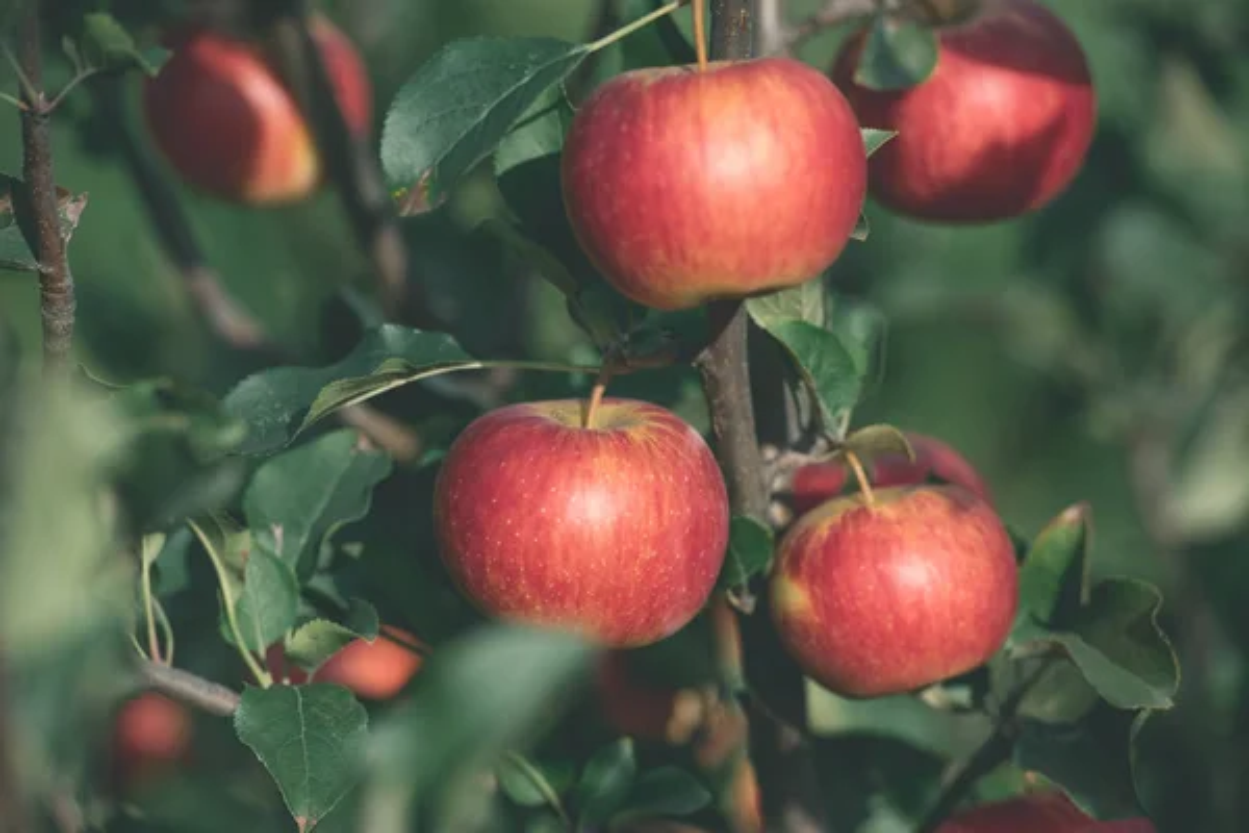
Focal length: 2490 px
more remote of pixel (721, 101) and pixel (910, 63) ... pixel (910, 63)
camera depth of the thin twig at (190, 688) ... 62.2 cm
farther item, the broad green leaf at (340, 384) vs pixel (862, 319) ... pixel (862, 319)
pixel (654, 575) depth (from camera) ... 61.3 cm
